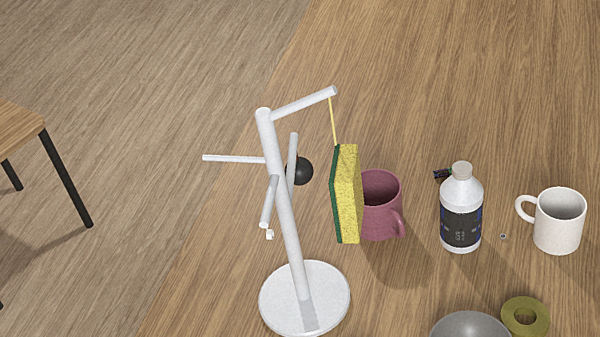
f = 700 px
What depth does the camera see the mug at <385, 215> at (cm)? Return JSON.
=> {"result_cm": 113.2}
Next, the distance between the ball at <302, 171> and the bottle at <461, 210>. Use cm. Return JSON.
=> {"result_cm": 24.8}
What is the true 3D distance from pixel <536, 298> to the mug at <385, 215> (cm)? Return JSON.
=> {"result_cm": 26.1}
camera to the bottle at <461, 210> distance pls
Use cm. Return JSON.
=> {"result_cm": 105.9}
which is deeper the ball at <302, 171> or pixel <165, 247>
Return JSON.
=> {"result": "pixel <165, 247>"}
